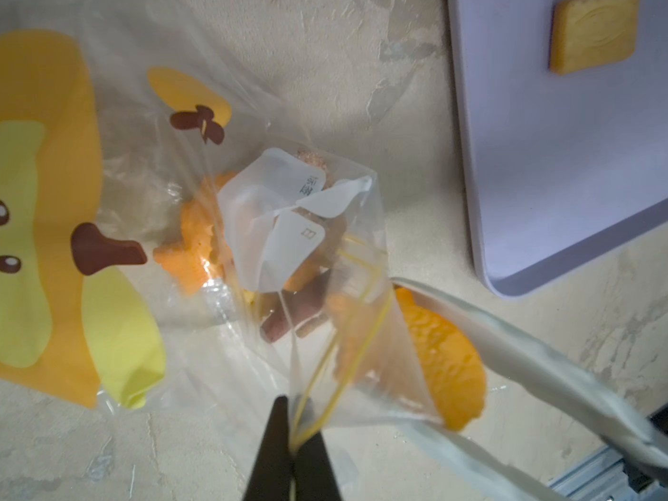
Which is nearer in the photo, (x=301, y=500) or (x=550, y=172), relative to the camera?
(x=301, y=500)

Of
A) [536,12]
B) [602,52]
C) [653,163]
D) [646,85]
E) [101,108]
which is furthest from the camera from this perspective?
[653,163]

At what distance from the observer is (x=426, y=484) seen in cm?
27.6

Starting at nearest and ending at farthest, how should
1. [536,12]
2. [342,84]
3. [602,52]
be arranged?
[342,84] → [536,12] → [602,52]

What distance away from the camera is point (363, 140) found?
0.171 metres

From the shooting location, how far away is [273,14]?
0.138 m

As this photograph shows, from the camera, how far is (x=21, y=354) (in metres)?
0.112

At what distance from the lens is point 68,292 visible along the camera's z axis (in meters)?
0.109

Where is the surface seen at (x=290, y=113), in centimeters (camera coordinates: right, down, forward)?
(-2.2, -6.3, 15.3)

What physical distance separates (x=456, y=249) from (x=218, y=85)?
0.550 ft

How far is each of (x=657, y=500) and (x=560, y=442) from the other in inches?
8.19

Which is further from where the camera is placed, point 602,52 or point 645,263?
point 645,263

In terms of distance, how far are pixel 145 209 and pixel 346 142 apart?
104 millimetres

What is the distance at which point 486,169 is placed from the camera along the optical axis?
20.6cm

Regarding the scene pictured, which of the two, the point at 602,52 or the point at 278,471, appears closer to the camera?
the point at 278,471

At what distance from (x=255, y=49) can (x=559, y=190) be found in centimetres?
21.6

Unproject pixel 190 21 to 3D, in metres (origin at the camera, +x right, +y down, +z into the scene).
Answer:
(-0.062, -0.092, 0.126)

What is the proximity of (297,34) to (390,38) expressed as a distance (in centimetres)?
4.9

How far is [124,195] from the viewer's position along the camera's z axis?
0.134 meters

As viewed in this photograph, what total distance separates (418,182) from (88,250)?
0.547 ft

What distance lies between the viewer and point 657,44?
0.229 meters

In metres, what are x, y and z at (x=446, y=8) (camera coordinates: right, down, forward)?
(0.058, -0.118, 0.168)

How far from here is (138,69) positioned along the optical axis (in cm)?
12.3
